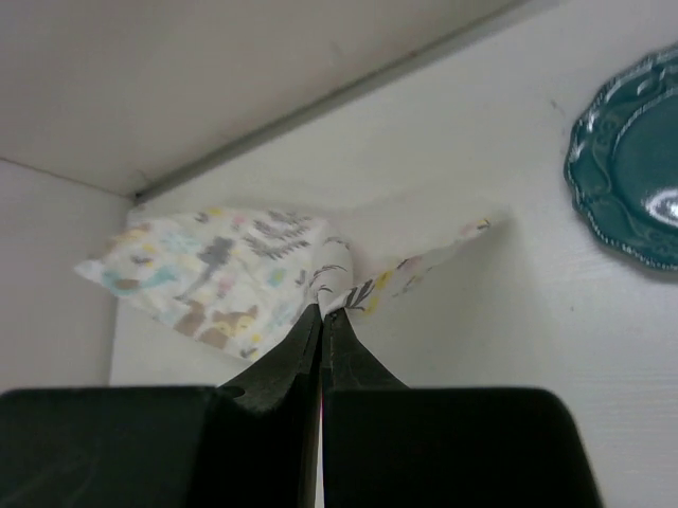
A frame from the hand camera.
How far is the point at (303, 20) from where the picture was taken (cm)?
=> 49.8 cm, roughly.
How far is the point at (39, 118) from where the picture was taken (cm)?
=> 63.6 cm, roughly.
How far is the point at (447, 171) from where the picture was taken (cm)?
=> 47.5 cm, roughly.
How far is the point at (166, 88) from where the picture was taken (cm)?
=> 59.3 cm, roughly.
